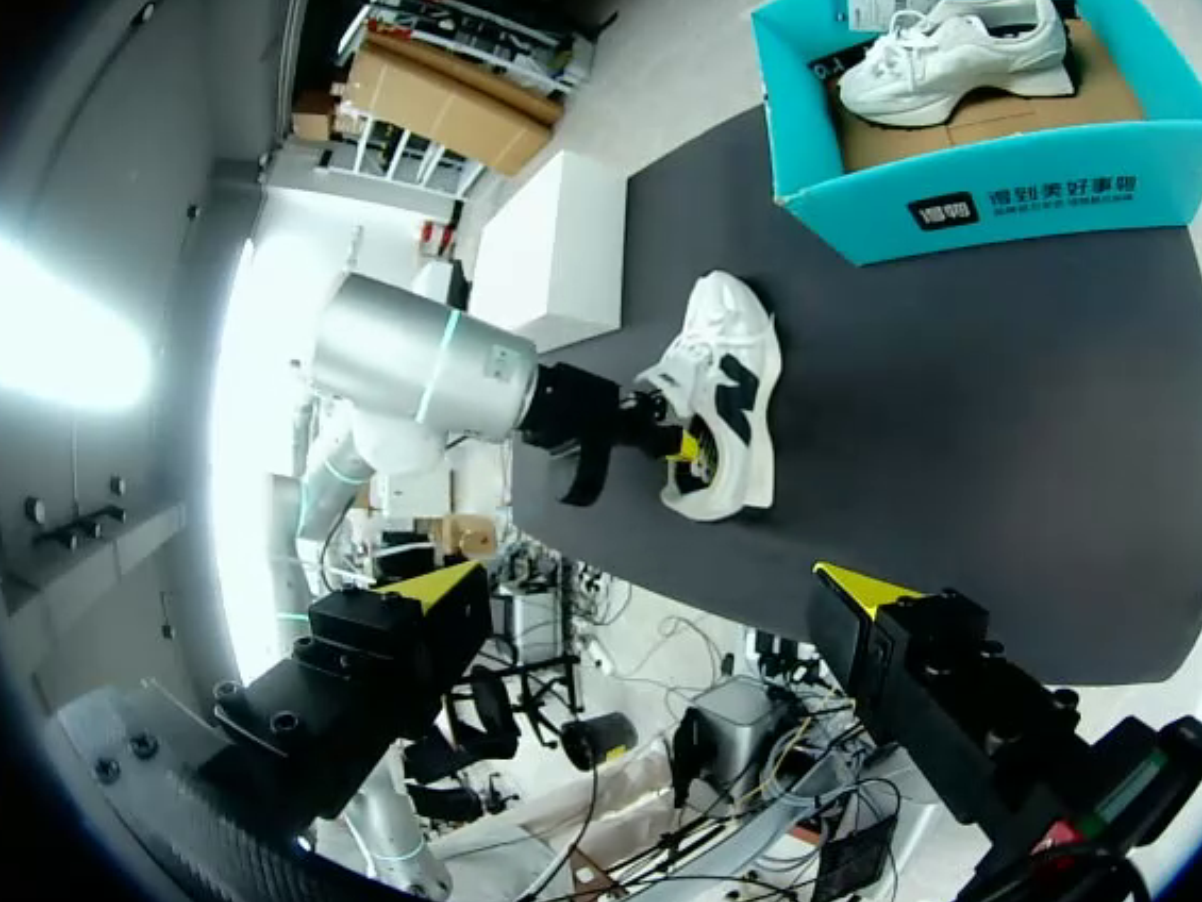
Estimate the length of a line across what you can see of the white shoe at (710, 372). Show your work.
Real span ≈ 26.2 cm
Edge pixels: (694, 287), (737, 510)
Apparent span = √((737 − 694)² + (510 − 287)²) = 227 px
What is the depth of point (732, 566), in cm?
52.4
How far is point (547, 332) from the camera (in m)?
0.760
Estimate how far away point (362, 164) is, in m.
3.660
